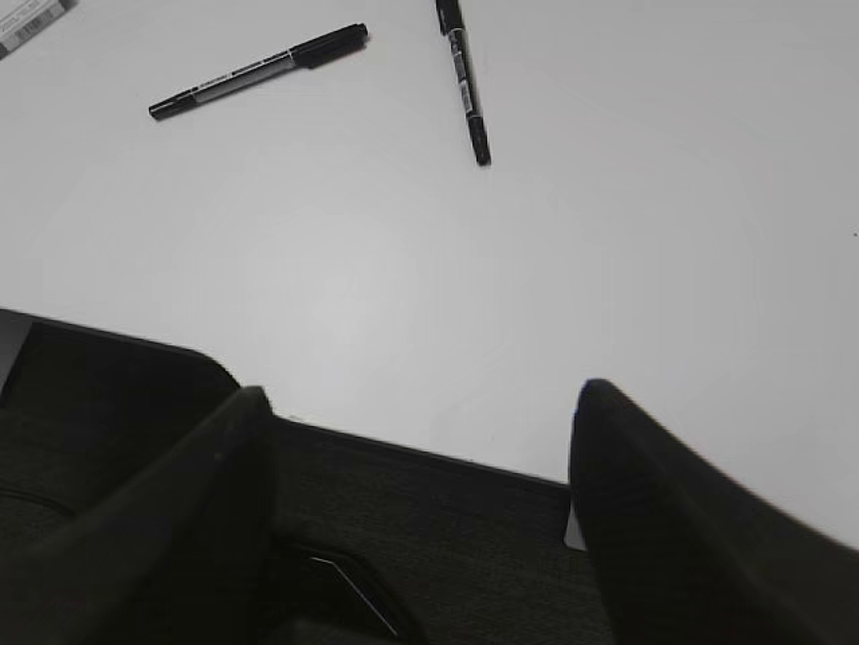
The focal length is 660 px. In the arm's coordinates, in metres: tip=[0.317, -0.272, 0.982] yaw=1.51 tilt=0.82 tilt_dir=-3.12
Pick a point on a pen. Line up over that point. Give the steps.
Pen: pixel (344, 40)
Going straight down, the gripper lands at: (473, 549)
Gap right in the image: about -0.060 m
Gap up in the image: about 0.271 m
Image right, in the arm's axes = (cos(yaw), sin(yaw)) = (cos(1.51), sin(1.51)) = (0.061, 0.998)
Image up, in the arm's axes = (-sin(yaw), cos(yaw)) = (-0.998, 0.061)
Move = gap right * image right + gap up * image up = -0.060 * (0.061, 0.998) + 0.271 * (-0.998, 0.061) = (-0.274, -0.043) m
Target = tip + move = (0.317, -0.272) + (-0.274, -0.043) = (0.043, -0.315) m
Length of the move = sqrt((-0.274)^2 + (-0.043)^2) = 0.277 m
Lined up before moving (within 0.02 m)? 0.277 >= 0.02, so no
